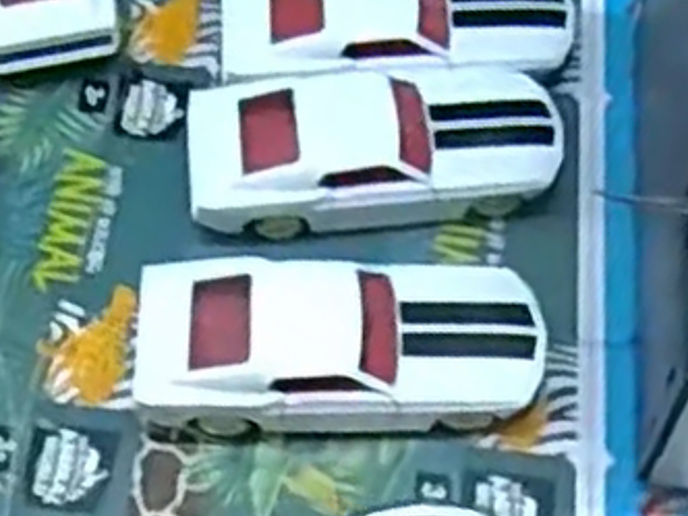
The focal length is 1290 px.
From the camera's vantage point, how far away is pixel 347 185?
0.44 m

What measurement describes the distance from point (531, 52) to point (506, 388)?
133mm

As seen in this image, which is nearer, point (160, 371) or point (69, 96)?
point (160, 371)

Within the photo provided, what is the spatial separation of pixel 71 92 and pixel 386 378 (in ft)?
0.58

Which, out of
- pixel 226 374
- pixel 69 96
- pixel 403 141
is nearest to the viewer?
pixel 226 374

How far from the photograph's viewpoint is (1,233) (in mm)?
461

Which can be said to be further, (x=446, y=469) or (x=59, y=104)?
(x=59, y=104)

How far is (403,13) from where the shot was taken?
470 millimetres

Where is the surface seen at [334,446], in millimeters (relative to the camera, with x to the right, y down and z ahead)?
(-3, 61, 423)

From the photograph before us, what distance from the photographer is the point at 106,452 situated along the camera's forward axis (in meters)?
0.42

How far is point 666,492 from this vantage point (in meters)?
0.42

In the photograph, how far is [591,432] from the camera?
16.72 inches

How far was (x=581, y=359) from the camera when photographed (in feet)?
1.44

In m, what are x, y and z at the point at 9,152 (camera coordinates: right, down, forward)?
(-0.126, -0.040, 0.479)

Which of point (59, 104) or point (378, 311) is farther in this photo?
point (59, 104)

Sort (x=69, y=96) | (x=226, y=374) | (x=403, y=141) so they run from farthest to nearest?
(x=69, y=96) → (x=403, y=141) → (x=226, y=374)

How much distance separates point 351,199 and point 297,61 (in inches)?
2.25

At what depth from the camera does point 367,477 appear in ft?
1.37

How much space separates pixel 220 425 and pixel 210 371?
1.17 inches

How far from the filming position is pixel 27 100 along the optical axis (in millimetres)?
491

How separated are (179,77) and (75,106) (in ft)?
0.14

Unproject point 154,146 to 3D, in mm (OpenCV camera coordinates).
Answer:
(-71, -42, 484)

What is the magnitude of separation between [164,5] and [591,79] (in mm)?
171
